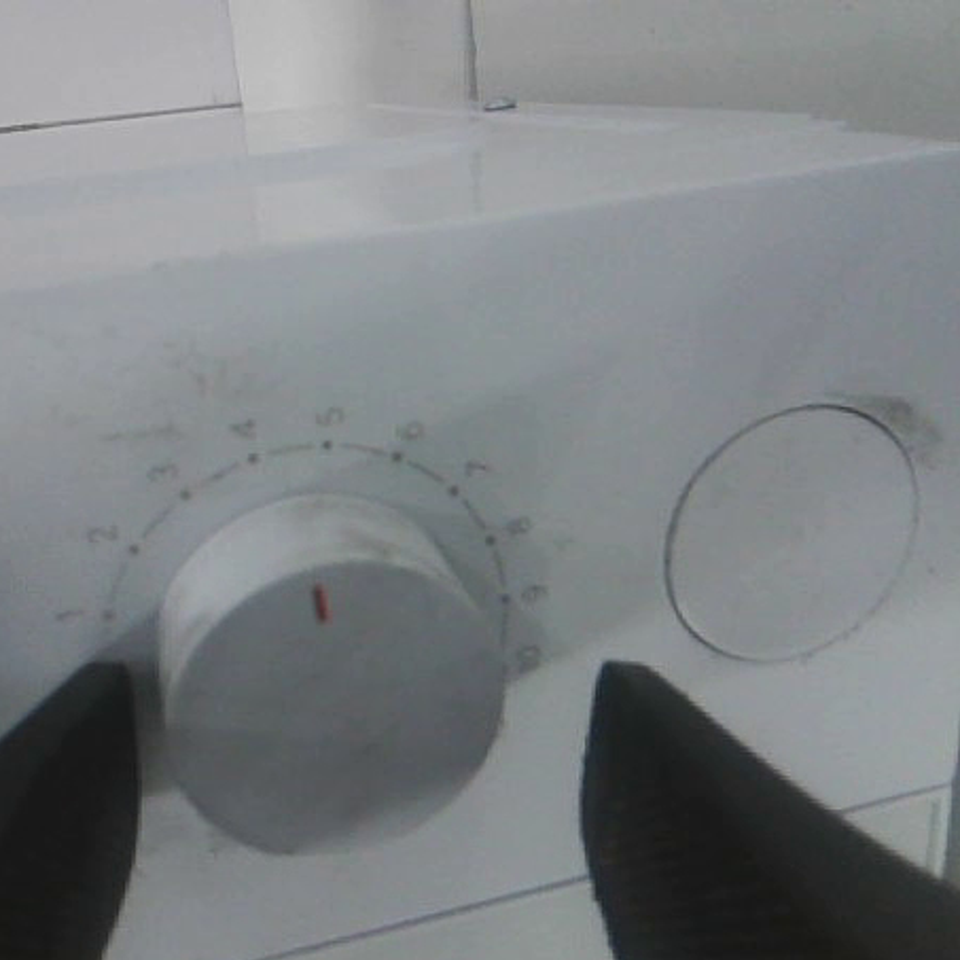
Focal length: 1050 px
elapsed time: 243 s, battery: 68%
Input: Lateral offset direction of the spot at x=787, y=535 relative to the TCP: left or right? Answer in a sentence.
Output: Aligning the TCP with the spot at x=787, y=535 requires a shift to the right.
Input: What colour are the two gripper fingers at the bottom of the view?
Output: Black
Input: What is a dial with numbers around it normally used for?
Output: Choosing a setting or level
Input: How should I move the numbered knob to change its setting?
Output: Grip its sides and twist gently
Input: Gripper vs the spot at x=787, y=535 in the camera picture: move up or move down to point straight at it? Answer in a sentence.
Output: In the camera picture, the vertical way to aim at the spot at x=787, y=535 is up.
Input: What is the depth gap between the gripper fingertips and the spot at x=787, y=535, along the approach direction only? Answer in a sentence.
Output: Along the gripper's pointing direction, the spot at x=787, y=535 lies ahead of the fingertips by 2.1 cm.
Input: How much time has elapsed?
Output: 243 s
